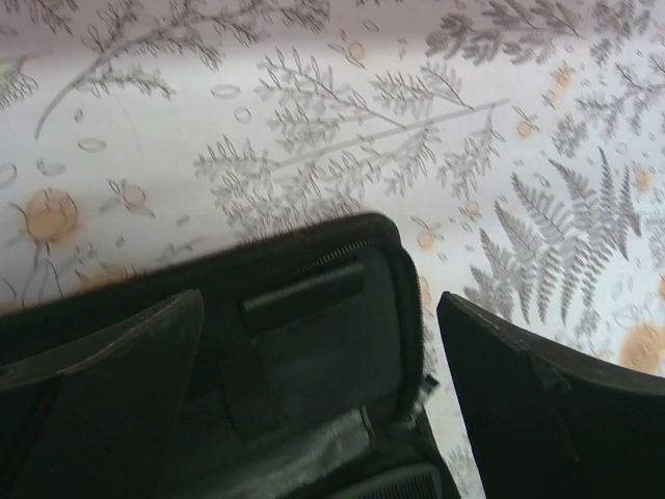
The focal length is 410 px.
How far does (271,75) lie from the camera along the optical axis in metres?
0.174

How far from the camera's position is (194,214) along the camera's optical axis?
16.8 centimetres

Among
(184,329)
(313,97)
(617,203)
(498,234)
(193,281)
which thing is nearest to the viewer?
(184,329)

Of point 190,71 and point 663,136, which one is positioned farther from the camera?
point 663,136

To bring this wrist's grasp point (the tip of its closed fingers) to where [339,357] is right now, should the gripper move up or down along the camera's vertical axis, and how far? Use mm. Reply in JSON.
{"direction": "down", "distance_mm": 29}

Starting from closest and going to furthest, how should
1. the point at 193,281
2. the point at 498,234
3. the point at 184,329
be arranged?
the point at 184,329 → the point at 193,281 → the point at 498,234

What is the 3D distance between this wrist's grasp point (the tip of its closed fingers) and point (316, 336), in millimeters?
37

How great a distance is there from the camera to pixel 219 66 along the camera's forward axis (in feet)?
0.545

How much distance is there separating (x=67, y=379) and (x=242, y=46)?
146mm

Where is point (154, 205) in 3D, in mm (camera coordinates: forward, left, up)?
(162, 68, 19)

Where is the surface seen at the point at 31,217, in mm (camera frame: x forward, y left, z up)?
(148, 107, 13)

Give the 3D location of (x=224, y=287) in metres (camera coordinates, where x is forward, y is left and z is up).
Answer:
(0.164, 0.040, -0.014)

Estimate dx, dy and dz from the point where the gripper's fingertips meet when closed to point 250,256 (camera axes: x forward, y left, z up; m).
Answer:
(0.014, 0.028, 0.017)

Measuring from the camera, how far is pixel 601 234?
0.841 feet

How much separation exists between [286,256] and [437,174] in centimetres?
9.5

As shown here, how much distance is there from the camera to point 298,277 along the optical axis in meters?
0.170

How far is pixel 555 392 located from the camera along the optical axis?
7.6cm

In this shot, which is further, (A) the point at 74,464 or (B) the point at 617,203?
(B) the point at 617,203

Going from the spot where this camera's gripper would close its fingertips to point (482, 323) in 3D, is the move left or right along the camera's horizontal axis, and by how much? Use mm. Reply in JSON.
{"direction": "right", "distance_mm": 44}

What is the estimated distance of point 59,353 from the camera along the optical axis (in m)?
0.087

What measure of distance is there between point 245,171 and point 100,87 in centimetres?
6.2

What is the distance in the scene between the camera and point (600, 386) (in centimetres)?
6.6

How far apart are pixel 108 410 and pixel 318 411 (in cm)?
11.5

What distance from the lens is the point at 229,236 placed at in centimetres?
17.4

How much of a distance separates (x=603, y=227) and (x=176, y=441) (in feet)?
0.891

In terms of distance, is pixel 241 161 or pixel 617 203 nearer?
pixel 241 161

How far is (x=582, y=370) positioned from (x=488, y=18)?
0.659 ft
